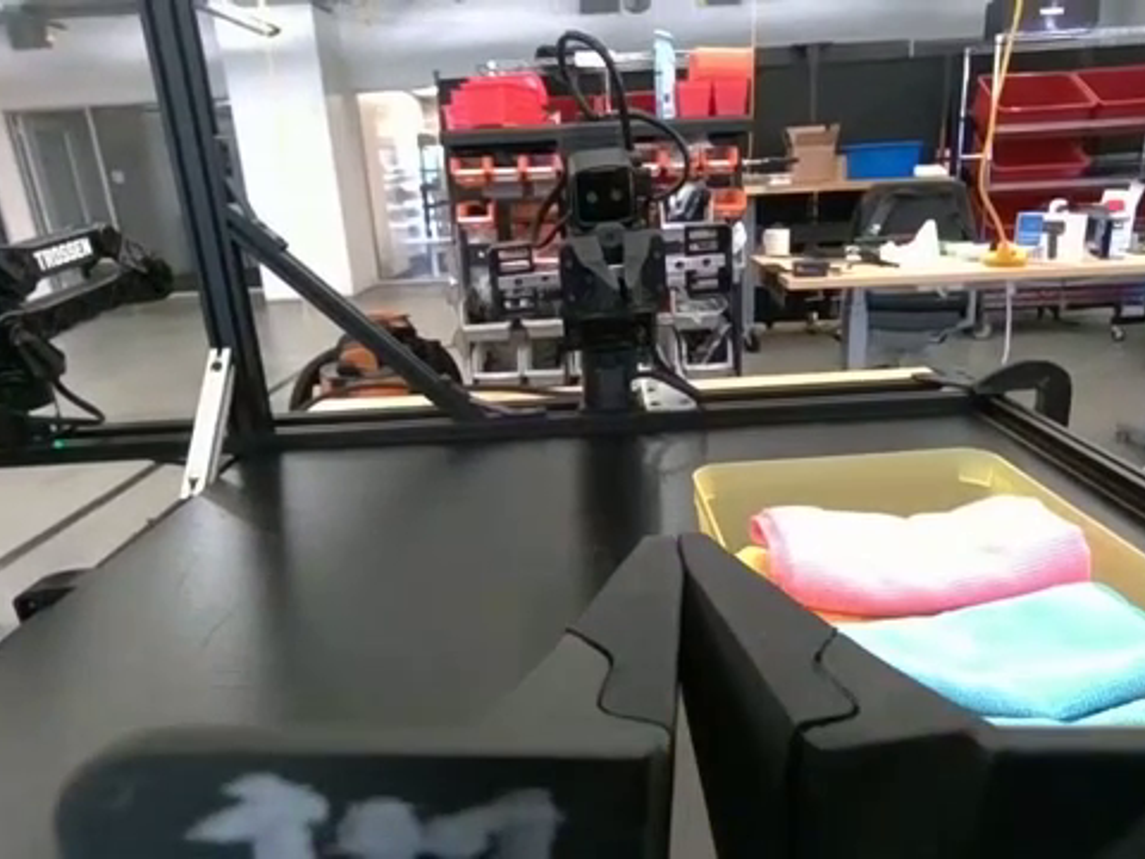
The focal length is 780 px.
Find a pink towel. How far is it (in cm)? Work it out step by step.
Pixel: (871, 564)
Edge pixels: (770, 565), (1087, 550)
Size in the image = sqrt((1087 - 770)**2 + (565 - 550)**2) = 317 px
Real size ~ 14.2 cm
Depth = focal length * real size / size in the image = 780 * 14.2 / 317 = 34.9 cm
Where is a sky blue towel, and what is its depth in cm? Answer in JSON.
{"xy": [1053, 654], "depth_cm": 30.3}
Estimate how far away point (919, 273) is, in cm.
206.4
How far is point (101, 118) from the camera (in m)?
4.027
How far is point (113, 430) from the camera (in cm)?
78.0
